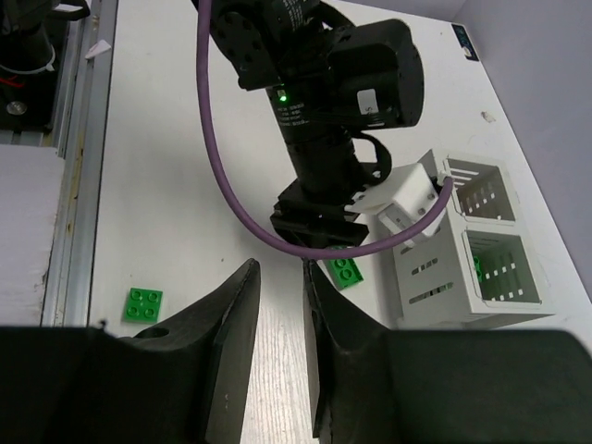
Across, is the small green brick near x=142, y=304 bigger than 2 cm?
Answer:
yes
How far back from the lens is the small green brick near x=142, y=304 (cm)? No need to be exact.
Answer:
36 cm
